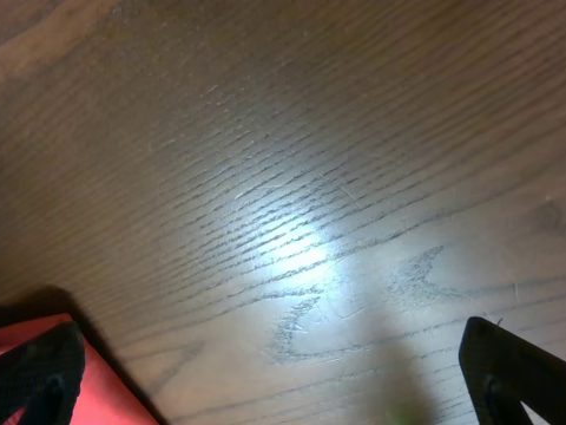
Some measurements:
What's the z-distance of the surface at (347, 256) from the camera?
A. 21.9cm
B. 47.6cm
A
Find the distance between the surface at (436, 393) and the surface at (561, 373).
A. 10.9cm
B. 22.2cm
B
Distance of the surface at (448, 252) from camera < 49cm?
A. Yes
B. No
A
